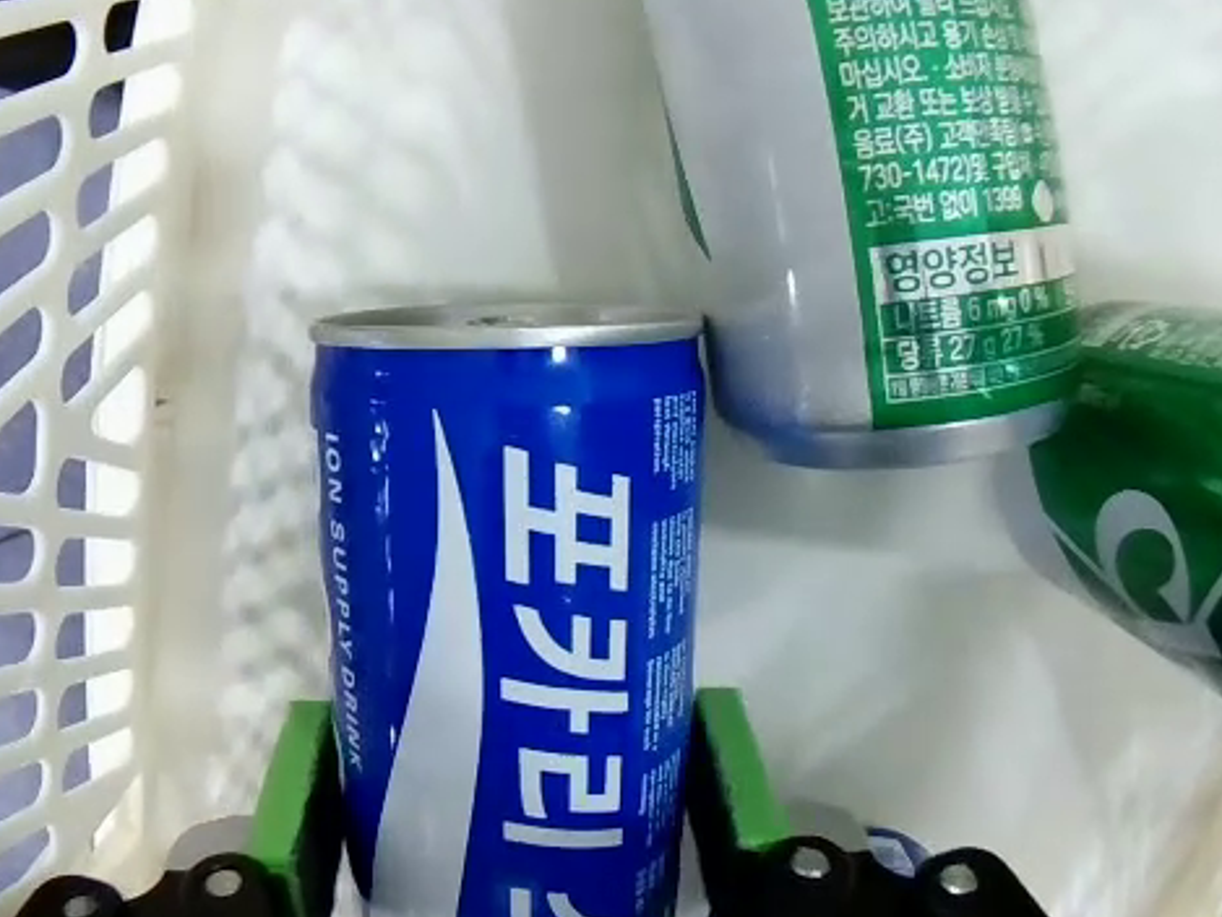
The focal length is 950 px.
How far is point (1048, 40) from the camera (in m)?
0.13
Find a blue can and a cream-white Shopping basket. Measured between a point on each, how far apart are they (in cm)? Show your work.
Blue can: at (517, 707), depth ≈ 10.9 cm
Cream-white Shopping basket: at (24, 368), depth ≈ 9.9 cm
Offset in the image plane ≈ 6.9 cm
Depth offset = 10.9 − 9.9 = 1.0 cm
Distance = √(offset in the image plane² + depth offset²) = √(6.9² + 1.0²) = 7.0 cm
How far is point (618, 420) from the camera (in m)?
0.10
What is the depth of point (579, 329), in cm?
10.0
